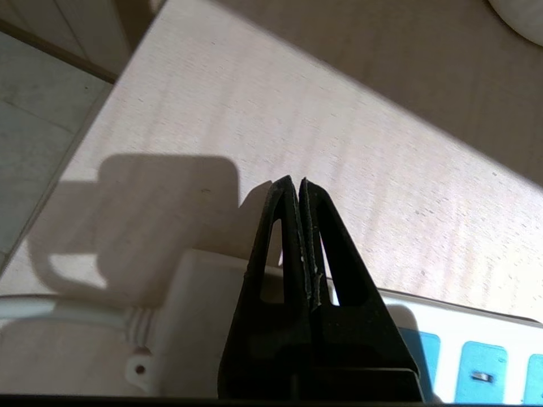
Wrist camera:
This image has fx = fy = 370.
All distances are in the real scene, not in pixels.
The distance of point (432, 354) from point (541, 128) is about eleven centimetres.
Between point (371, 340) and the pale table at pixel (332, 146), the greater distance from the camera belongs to the pale table at pixel (332, 146).
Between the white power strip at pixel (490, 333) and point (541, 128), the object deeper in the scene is point (541, 128).
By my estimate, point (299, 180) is fourteen centimetres from the camera.
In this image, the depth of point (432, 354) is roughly thirteen centimetres.
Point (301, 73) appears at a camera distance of fifteen centimetres.
